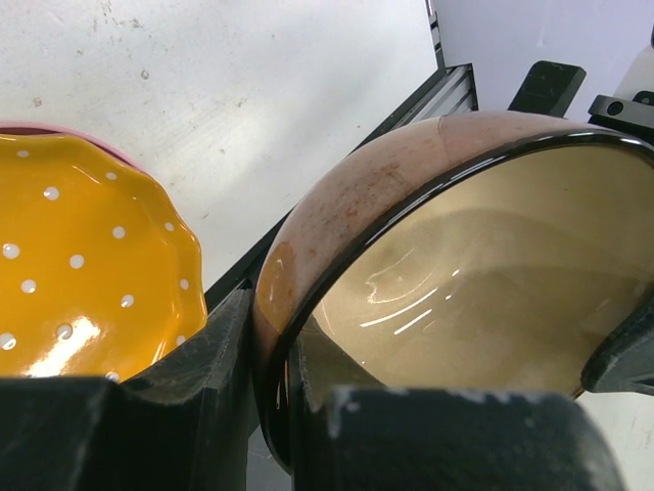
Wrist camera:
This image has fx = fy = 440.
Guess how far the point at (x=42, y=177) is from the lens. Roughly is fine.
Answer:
9 in
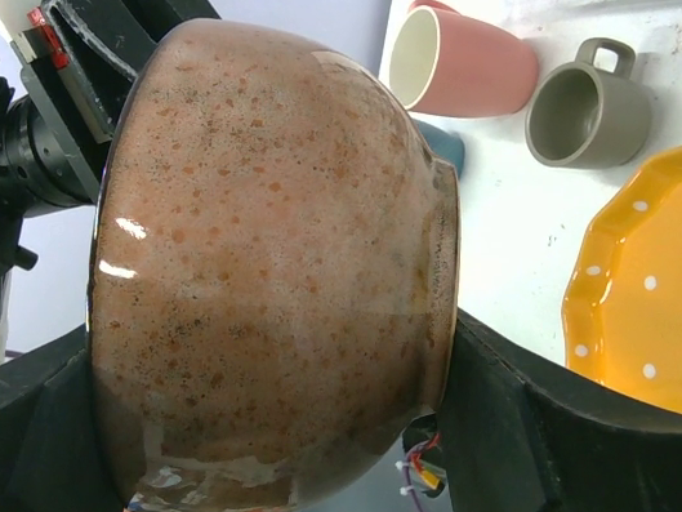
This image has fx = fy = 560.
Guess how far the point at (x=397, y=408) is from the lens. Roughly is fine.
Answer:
5 in
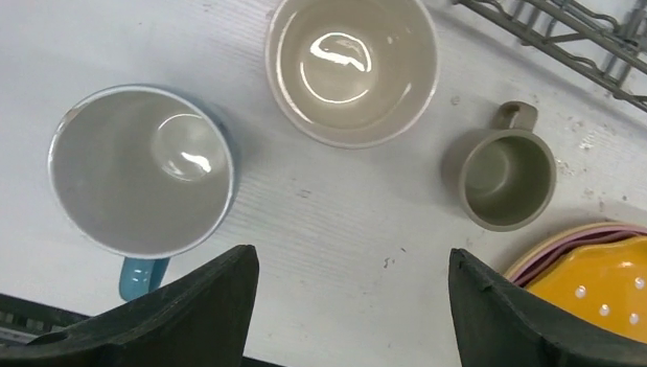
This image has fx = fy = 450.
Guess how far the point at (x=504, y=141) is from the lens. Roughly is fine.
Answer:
12 in
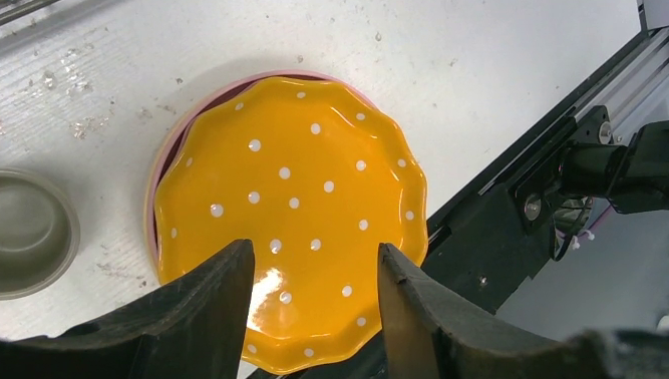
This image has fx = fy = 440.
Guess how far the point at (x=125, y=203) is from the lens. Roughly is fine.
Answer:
11 in
